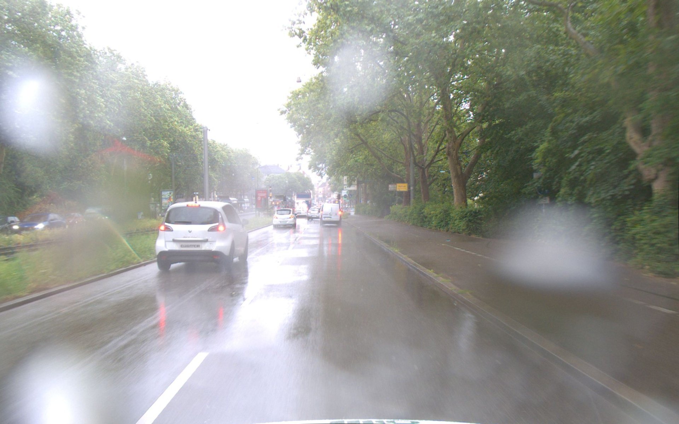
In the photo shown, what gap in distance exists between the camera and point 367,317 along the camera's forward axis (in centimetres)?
820

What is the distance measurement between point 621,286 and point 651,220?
2578mm

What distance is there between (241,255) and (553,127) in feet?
38.5

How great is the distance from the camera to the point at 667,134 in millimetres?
10051

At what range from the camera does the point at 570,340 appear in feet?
21.0

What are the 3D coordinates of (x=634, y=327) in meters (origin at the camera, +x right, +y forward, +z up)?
(3.43, 6.77, -1.34)

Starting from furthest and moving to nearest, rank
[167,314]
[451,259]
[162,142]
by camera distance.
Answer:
[162,142] → [451,259] → [167,314]

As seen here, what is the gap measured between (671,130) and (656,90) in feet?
6.06

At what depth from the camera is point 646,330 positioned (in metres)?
6.60

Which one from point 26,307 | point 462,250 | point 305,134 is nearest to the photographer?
point 26,307

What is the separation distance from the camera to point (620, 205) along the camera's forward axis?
53.8 feet

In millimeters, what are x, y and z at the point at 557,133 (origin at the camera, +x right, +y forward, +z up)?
(6173, 16601, 2088)

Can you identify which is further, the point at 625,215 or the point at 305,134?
the point at 305,134

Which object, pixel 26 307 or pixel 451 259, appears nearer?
pixel 26 307

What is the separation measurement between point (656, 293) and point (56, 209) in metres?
69.7

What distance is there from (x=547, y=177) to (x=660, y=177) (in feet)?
28.2

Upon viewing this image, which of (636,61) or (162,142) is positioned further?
(162,142)

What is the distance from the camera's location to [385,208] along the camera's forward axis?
6737 cm

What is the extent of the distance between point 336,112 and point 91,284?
24.8m

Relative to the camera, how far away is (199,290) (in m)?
13.0

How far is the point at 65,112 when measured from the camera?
39112 mm

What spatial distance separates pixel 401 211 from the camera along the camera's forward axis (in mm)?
50843

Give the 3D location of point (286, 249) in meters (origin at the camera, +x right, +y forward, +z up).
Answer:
(-4.49, 43.95, -3.04)
